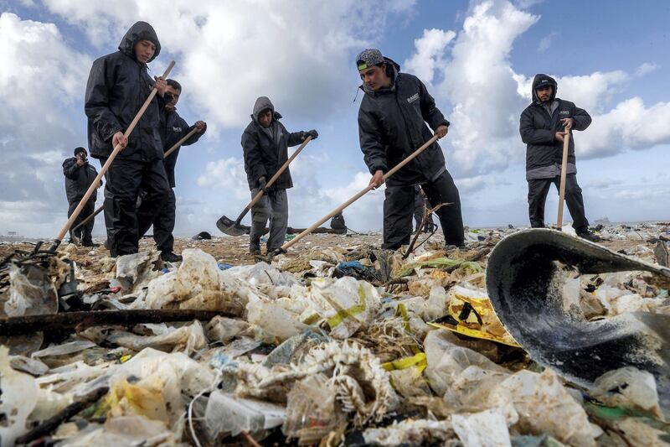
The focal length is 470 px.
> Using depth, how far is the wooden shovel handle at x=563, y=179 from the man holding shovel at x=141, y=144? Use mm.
3720mm
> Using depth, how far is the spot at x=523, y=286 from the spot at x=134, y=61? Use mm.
3476mm
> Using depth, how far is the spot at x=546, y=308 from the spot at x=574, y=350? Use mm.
157mm
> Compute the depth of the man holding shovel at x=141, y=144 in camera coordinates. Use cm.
364.6cm
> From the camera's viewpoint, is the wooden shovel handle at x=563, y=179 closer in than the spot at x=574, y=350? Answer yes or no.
no
